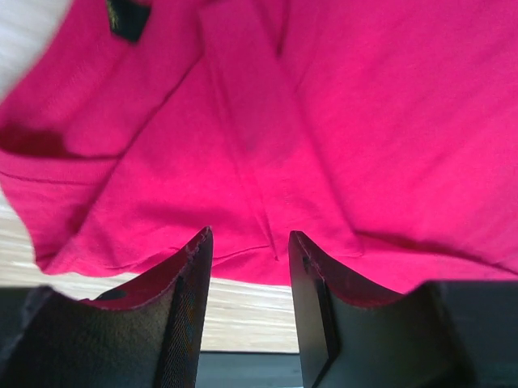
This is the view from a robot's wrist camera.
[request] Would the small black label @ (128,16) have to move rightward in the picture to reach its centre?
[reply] yes
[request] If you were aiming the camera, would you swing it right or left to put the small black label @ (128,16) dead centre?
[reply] left
